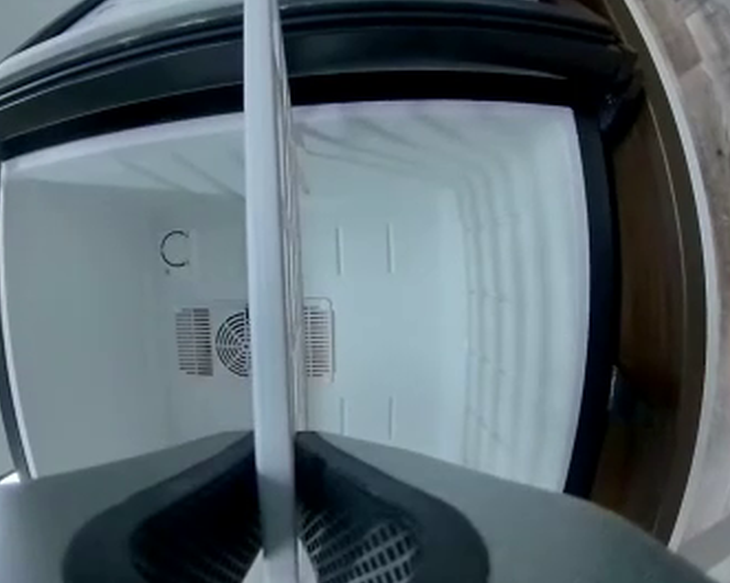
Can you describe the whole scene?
A gripper at the bottom of the view reaches toward the open, white interior of what looks like a small fridge. A pale rack-like piece stands upright in front of the camera, and there are vents on the back wall. Dark trim surrounds the opening, with brown wood and some flooring off to the right.
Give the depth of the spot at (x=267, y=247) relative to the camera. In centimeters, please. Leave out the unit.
8.3
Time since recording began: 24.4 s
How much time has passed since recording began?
24.4 seconds
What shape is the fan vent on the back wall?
Round
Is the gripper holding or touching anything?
Yes, it appears to be holding a pale, flat rack-like piece by its edge.
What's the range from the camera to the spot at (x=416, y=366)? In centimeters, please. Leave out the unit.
39.8
